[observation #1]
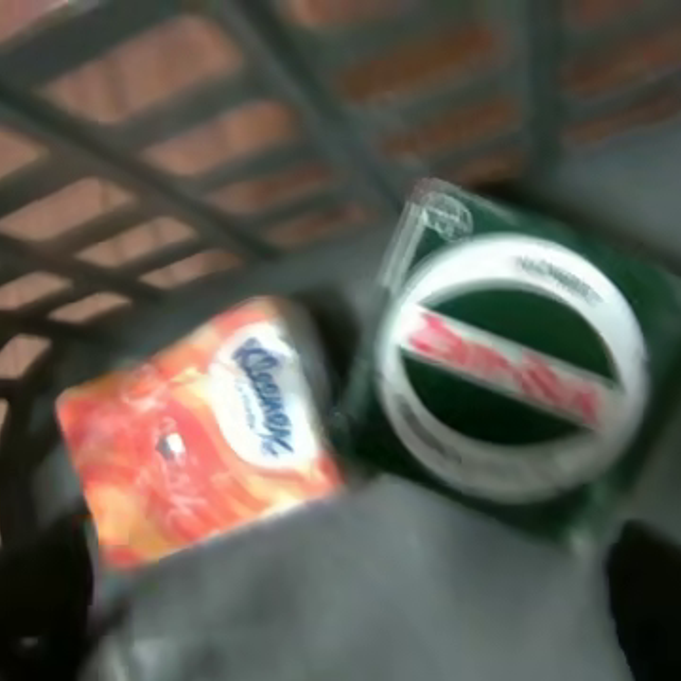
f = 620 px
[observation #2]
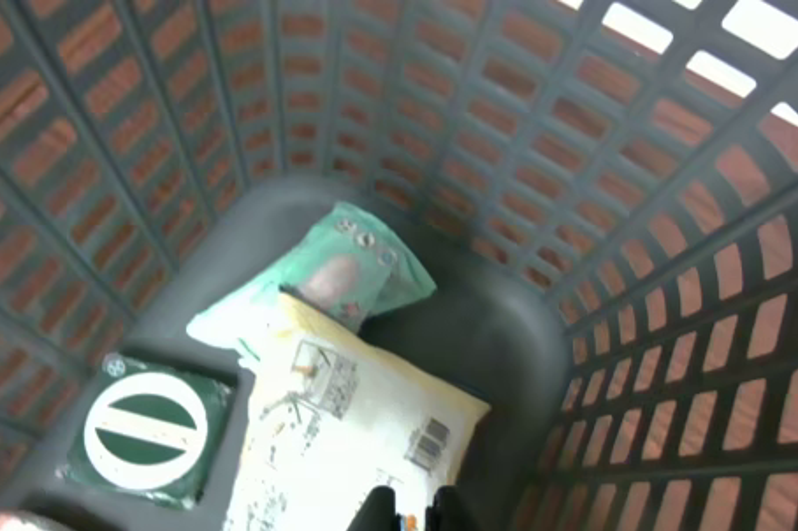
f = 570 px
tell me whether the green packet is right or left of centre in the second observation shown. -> left
